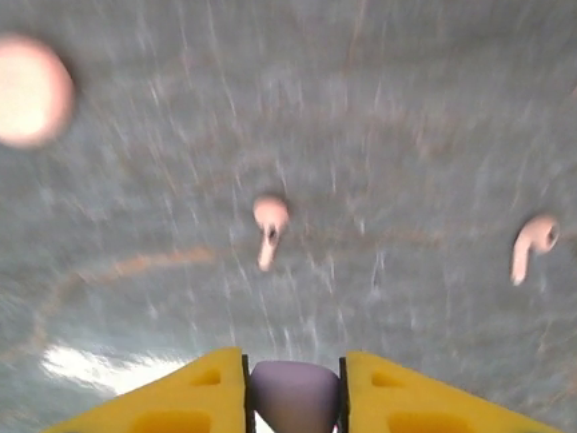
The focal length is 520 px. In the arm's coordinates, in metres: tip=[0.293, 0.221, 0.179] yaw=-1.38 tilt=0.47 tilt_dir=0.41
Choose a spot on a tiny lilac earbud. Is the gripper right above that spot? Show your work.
Tiny lilac earbud: at (293, 406)
Where the gripper would land: (302, 377)
Offset right in the picture: about -0.001 m
Offset up in the picture: about -0.002 m
Picture right, in the arm's axes = (cos(yaw), sin(yaw)) = (cos(-1.38), sin(-1.38)) = (0.190, -0.982)
Picture up, in the arm's axes = (-sin(yaw), cos(yaw)) = (0.982, 0.190)
Move = offset right * picture right + offset up * picture up = -0.001 * (0.190, -0.982) + (-0.002) * (0.982, 0.190) = (-0.002, 0.001) m
Goal = tip + move = (0.293, 0.221) + (-0.002, 0.001) = (0.291, 0.222) m
Length of the move = sqrt((-0.002)^2 + 0.001^2) = 0.002 m
Lined up (within 0.02 m)? 0.002 < 0.02, so yes
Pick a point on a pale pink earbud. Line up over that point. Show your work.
Pale pink earbud: at (269, 223)
Where the gripper would land: (302, 377)
Offset right in the picture: about -0.032 m
Offset up in the picture: about 0.016 m
Picture right, in the arm's axes = (cos(yaw), sin(yaw)) = (cos(-1.38), sin(-1.38)) = (0.190, -0.982)
Picture up, in the arm's axes = (-sin(yaw), cos(yaw)) = (0.982, 0.190)
Move = offset right * picture right + offset up * picture up = -0.032 * (0.190, -0.982) + 0.016 * (0.982, 0.190) = (0.010, 0.034) m
Goal = tip + move = (0.293, 0.221) + (0.010, 0.034) = (0.303, 0.255) m
Length of the move = sqrt(0.010^2 + 0.034^2) = 0.035 m
Already lined up (within 0.02 m)? 0.035 >= 0.02, so no
